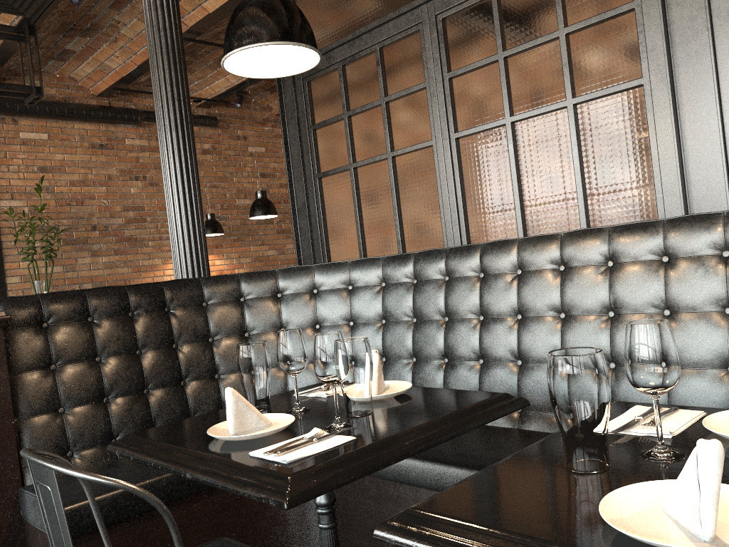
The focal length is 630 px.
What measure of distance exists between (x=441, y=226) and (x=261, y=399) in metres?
1.62

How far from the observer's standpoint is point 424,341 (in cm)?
273

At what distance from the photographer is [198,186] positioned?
142 inches

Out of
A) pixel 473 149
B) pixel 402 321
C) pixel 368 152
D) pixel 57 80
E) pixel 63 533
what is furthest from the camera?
pixel 57 80

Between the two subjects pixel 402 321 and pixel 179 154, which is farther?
pixel 179 154

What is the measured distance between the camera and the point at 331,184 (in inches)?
152

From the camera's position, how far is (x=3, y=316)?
231 centimetres

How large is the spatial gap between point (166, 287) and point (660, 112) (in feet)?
7.32

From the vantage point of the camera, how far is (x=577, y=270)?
225cm

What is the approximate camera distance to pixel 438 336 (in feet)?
8.78

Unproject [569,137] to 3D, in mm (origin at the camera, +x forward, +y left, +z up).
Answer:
(2734, -889, 587)

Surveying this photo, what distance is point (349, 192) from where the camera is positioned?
12.3 ft

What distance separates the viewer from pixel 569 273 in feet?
7.48

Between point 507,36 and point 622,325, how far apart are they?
1.51 m

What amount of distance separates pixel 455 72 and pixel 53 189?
5.36m

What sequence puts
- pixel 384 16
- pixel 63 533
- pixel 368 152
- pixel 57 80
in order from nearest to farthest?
1. pixel 63 533
2. pixel 384 16
3. pixel 368 152
4. pixel 57 80

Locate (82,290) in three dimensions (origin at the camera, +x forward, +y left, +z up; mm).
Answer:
(2693, 1204, -71)

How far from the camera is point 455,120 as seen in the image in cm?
316

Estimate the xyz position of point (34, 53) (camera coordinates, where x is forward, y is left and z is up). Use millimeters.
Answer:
(6251, 3267, 2182)

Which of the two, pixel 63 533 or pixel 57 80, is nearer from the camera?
pixel 63 533

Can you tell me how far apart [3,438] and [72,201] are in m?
5.24

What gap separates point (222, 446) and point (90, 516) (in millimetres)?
836

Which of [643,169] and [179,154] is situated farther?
[179,154]
